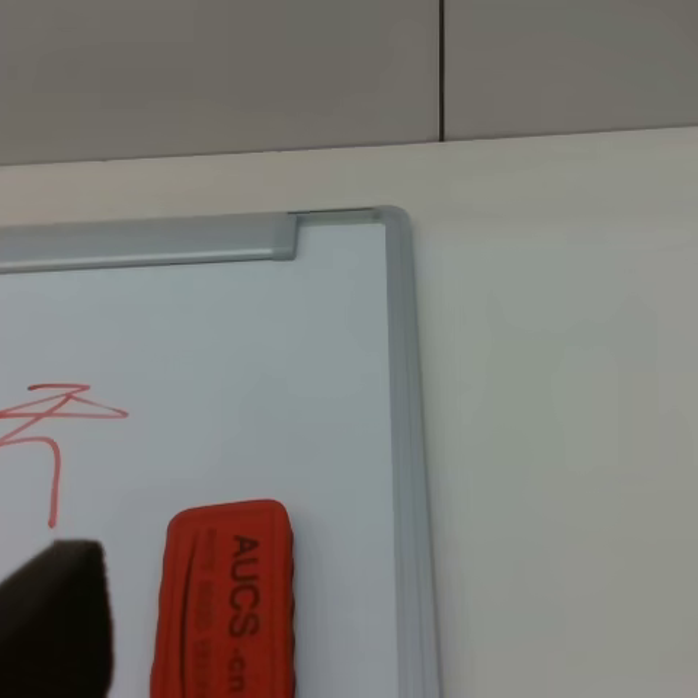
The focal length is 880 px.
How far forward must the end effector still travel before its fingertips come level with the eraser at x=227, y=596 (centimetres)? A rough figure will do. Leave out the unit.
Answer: 22
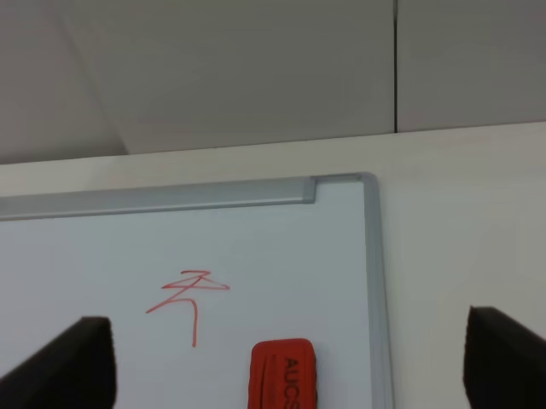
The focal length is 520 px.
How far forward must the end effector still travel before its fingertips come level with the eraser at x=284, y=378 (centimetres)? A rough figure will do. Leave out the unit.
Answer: 26
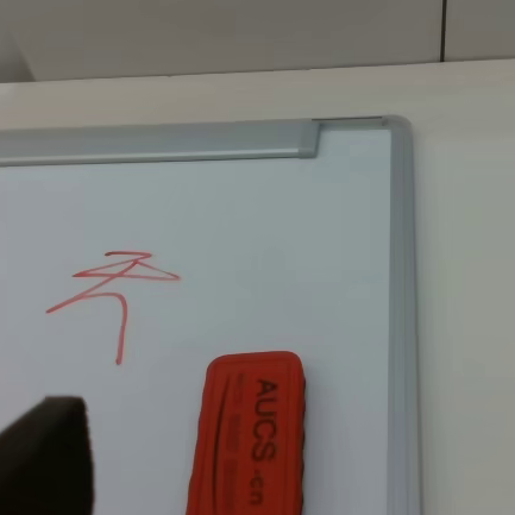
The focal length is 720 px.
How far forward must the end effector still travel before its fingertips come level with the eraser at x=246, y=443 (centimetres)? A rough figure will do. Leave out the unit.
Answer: 22
